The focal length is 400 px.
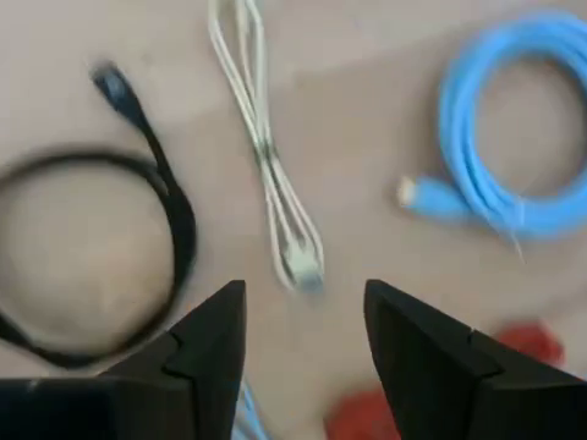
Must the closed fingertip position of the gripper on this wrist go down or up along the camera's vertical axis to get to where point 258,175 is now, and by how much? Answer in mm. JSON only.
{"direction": "up", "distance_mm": 46}

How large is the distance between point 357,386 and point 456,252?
0.340ft

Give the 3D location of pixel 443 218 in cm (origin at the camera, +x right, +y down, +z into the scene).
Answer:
(9.2, -0.1, 25.1)

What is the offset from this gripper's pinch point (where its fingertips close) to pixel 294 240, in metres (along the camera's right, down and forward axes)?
(-0.003, -0.009, 0.121)

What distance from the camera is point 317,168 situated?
9.22 inches

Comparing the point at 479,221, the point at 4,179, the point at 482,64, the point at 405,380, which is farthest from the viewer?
the point at 479,221

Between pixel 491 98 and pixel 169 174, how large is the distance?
0.205 meters

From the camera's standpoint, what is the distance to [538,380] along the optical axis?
0.059 meters

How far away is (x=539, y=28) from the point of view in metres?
0.245

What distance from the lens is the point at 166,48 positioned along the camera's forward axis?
215mm

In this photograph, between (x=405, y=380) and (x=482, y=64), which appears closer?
(x=405, y=380)

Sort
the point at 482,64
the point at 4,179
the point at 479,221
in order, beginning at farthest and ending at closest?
the point at 479,221
the point at 482,64
the point at 4,179

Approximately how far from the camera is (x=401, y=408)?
85 mm

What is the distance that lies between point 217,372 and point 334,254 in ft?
0.563

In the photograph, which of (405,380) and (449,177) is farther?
(449,177)

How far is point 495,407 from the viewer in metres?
0.056

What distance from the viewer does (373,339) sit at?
100 millimetres

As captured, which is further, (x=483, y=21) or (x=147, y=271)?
(x=483, y=21)

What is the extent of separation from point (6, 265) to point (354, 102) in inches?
8.39

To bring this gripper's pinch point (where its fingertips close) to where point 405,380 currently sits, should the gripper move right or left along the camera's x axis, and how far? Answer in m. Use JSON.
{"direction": "right", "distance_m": 0.020}

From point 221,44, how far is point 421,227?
0.526 ft

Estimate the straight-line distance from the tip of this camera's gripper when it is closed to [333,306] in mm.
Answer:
133

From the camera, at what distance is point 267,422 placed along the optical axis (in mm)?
228

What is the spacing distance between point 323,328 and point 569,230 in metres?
0.179

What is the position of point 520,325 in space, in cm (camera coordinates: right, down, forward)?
(14.5, 6.8, 26.2)

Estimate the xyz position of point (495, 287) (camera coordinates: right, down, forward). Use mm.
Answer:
(130, 44, 262)

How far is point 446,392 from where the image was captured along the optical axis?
6.8 centimetres
